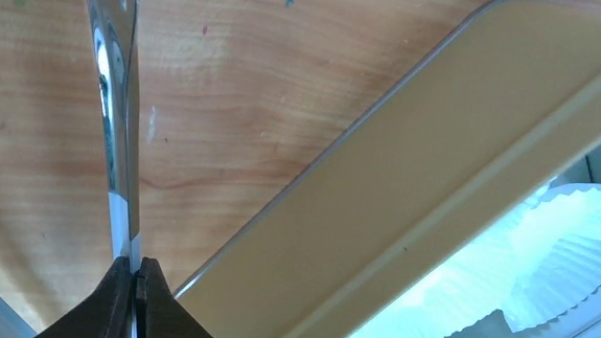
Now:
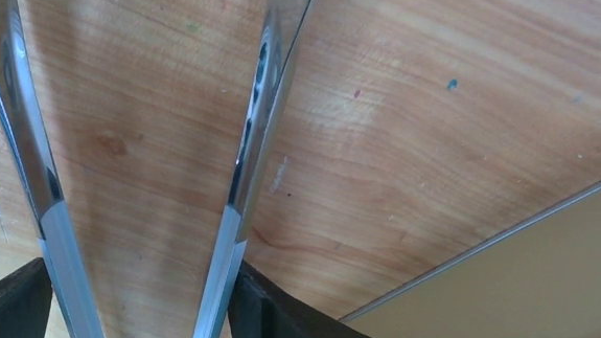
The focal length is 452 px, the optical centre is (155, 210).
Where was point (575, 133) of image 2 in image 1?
[399, 21]
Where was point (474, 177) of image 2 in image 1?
[325, 80]
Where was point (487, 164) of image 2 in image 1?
[334, 66]
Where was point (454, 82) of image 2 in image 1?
out of view
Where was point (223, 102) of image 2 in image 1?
[76, 70]
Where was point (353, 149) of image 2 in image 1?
[214, 83]
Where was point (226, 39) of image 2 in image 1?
[59, 5]
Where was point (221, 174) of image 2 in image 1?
[95, 139]
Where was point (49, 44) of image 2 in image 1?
out of view
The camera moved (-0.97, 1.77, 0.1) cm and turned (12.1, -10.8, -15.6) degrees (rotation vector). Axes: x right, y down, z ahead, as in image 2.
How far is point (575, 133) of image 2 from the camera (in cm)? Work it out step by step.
Same point in image 1: (399, 21)
Lens distortion: small
Corrected for the turn = (399, 21) rotated by (-12.1, 10.8, 15.6) degrees = (540, 195)
Parallax in y = 195 - 133 = 62 px
Pixels from centre = 195 - 210 = -15 px
Depth = (focal length · move down - pixels from centre · move ahead) / parallax = (452 · 1.77 - (-15) · 0.1) / 62 = (800.04 - (-1.5)) / 62 = 801.54 / 62 = 12.9 cm
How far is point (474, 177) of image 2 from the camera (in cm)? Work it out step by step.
Same point in image 1: (325, 80)
Lens distortion: small
Corrected for the turn = (325, 80) rotated by (-12.1, 10.8, 15.6) degrees = (442, 236)
Parallax in y = 236 - 177 = 59 px
Pixels from centre = 236 - 210 = 26 px
Depth = (focal length · move down - pixels from centre · move ahead) / parallax = (452 · 1.77 - 26 · 0.1) / 59 = (800.04 - 2.6) / 59 = 797.44 / 59 = 13.5 cm
